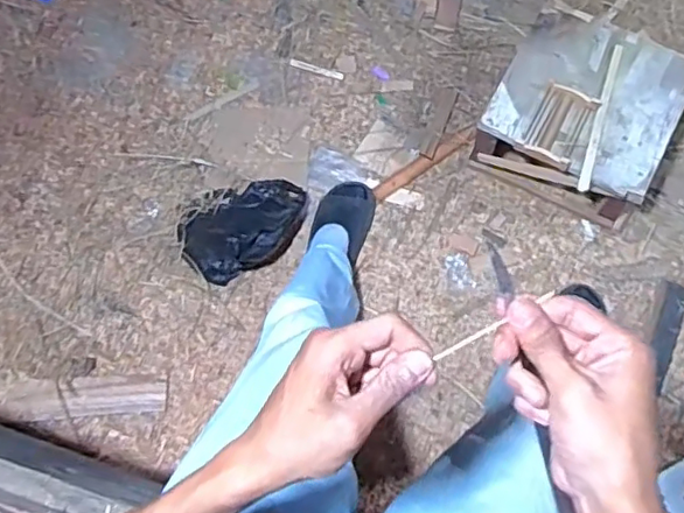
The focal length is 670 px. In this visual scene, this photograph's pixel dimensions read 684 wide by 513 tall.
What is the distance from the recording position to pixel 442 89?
1340mm

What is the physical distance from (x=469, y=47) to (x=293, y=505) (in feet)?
3.546

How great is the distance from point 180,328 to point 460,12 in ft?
2.838

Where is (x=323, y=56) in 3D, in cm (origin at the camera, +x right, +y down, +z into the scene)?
(-3.7, -41.5, 135.2)

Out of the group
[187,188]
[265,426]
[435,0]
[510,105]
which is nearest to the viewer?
[265,426]

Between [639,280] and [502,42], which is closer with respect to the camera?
[639,280]

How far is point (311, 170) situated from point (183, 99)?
11.61 inches

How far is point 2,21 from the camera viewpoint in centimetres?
132.1

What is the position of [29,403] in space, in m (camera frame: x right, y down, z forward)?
(-0.496, 0.231, 1.110)

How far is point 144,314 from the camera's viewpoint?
3.948 ft

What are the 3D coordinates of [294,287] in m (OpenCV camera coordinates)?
(-0.068, 0.043, 0.984)

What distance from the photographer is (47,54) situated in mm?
1311

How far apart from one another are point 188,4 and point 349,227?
598 mm

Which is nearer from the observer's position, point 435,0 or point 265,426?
point 265,426

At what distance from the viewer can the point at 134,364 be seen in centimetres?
116.4

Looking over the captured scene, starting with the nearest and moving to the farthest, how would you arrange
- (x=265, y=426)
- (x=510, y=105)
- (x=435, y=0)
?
1. (x=265, y=426)
2. (x=510, y=105)
3. (x=435, y=0)

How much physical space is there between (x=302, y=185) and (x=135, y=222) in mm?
313

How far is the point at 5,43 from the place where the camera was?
1.309 metres

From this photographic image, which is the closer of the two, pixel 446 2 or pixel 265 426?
pixel 265 426

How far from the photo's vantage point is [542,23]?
1173mm

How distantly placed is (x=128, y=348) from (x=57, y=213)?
28.9 centimetres

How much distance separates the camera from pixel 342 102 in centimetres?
133.1

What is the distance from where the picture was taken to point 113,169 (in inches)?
49.94
